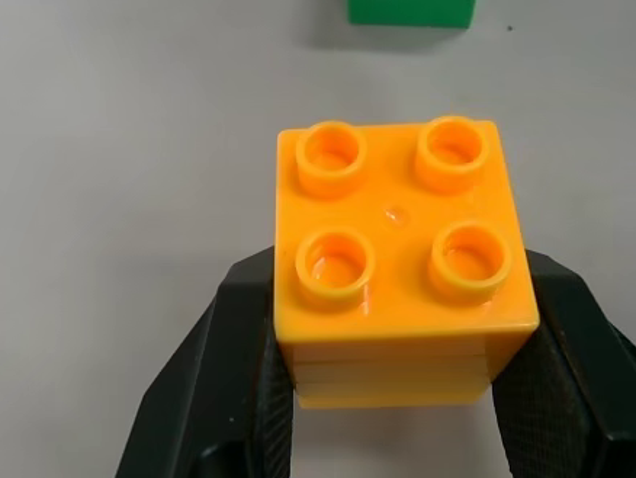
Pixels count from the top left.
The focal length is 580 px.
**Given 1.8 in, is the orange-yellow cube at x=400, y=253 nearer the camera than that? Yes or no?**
No.

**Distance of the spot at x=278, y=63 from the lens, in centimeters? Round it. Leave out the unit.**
15

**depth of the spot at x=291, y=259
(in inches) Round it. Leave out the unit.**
3

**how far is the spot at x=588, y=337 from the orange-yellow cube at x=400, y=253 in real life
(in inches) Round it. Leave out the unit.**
1

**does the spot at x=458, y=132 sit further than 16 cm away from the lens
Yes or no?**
No.

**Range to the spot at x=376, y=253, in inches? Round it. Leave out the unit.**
3

